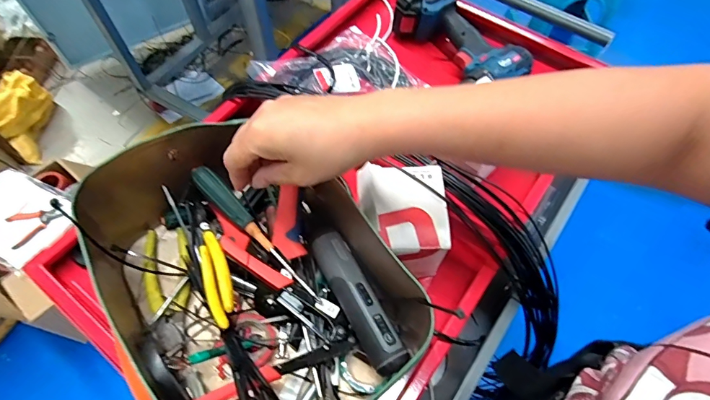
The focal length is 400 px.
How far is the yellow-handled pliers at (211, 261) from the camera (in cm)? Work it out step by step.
Opposite edges: (201, 207), (225, 330)
Real span across the view ≈ 13.0 cm
Span in the image = √((225 − 201)² + (330 − 207)²) = 125 px
Distance = focal length × real span / span in the image = 400 × 13.0 / 125 = 41.6 cm
